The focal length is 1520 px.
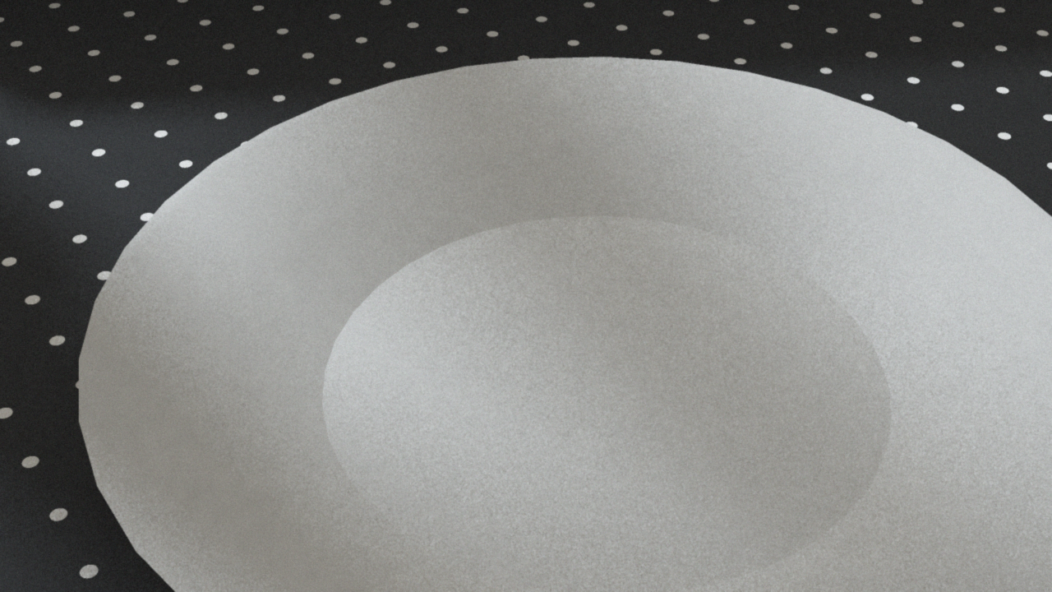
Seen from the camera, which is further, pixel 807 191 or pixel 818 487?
pixel 807 191

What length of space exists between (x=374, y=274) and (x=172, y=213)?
0.036m

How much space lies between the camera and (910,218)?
10.69 inches

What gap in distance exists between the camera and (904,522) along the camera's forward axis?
0.719 ft

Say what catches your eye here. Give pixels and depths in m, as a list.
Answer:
- plate [582,347]: 0.256 m

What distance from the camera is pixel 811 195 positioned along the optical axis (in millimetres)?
281

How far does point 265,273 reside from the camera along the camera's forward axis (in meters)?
0.261

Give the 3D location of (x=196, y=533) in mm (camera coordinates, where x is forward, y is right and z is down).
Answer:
(207, -45, 32)

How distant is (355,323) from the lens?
26.1 centimetres

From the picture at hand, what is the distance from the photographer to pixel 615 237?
0.281 m

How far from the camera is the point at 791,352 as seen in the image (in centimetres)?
25.5

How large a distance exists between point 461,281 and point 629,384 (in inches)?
1.55

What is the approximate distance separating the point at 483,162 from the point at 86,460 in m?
0.094

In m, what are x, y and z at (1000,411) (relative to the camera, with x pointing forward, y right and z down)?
(0.233, 0.073, 0.018)

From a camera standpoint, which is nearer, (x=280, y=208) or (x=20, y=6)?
(x=280, y=208)

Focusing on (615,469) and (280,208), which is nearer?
(615,469)

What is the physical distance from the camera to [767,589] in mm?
211

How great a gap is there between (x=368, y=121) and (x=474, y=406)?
0.072m
